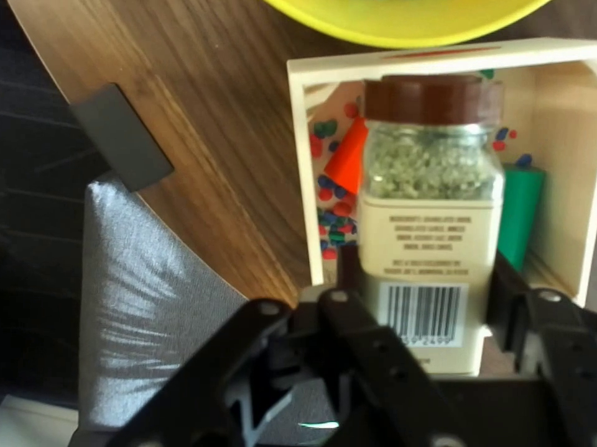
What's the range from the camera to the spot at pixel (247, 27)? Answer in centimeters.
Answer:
21.8 cm
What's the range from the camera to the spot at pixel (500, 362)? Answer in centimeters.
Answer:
31.4 cm
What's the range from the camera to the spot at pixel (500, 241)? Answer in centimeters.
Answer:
23.3 cm
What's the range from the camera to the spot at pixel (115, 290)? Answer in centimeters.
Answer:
102.1 cm
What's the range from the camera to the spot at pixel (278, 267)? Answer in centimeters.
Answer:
27.1 cm
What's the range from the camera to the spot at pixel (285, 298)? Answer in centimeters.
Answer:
28.0 cm
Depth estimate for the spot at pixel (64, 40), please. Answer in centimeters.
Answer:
21.8 cm
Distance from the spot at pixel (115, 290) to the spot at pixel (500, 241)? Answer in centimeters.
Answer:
94.3 cm
